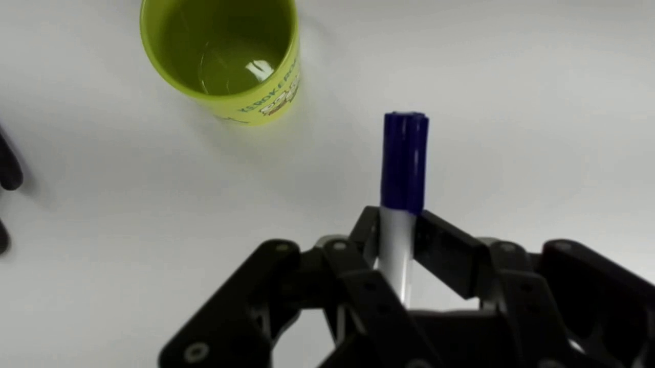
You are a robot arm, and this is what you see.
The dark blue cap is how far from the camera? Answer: 152 millimetres
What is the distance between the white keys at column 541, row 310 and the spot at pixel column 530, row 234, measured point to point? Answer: no white keys in this image
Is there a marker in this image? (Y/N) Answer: Y
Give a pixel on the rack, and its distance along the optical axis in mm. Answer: not found
